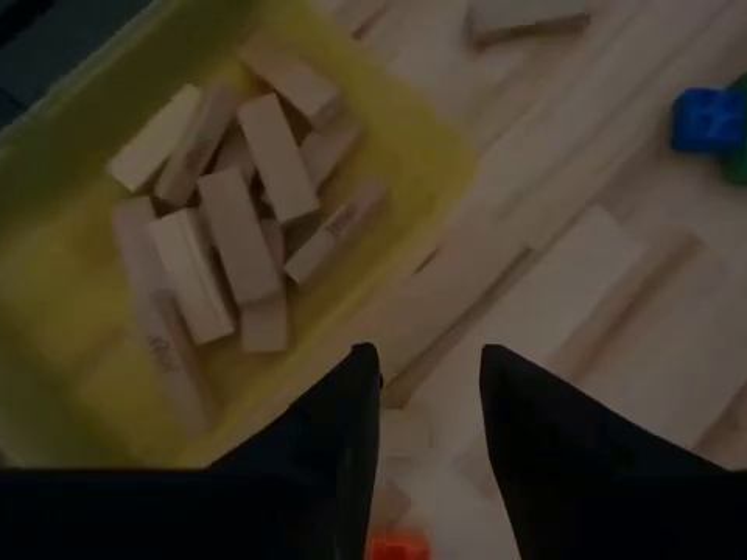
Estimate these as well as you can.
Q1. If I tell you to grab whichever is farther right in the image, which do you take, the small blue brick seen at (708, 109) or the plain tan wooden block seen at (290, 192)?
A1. the small blue brick

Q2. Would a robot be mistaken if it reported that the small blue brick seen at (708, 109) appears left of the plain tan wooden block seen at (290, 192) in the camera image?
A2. yes

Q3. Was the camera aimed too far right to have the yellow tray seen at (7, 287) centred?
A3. yes

